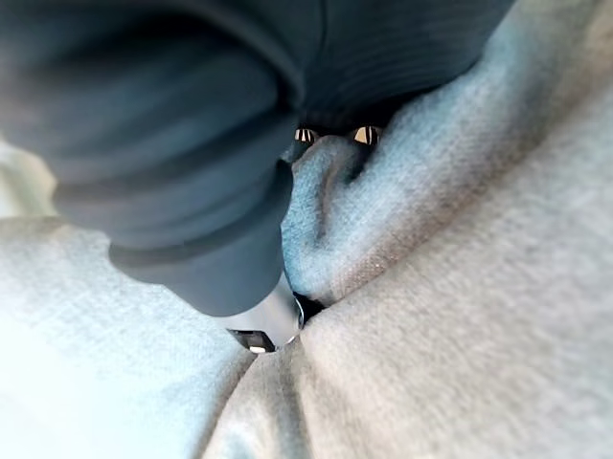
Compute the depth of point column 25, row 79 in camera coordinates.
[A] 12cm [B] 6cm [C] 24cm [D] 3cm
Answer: D
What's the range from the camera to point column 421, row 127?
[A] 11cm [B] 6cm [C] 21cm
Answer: B
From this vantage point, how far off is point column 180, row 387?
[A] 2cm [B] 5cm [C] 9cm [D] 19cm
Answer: C
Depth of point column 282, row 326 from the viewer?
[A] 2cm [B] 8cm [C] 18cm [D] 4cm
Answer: B
